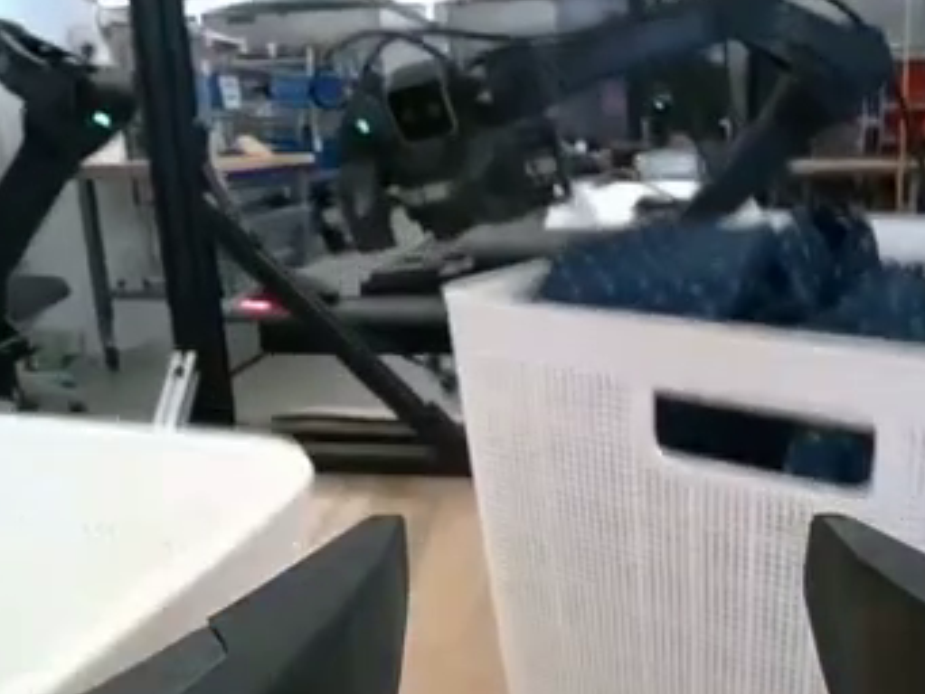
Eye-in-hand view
Q: Relative to where the hand is now, is the navy dotted garment located at (x=796, y=275) left or right?
A: right
Q: How far forward is the navy dotted garment located at (x=796, y=275), measured from the fingertips along where the gripper points (centimeters)? A rough figure will do. Don't use digits.
A: thirty-two centimetres
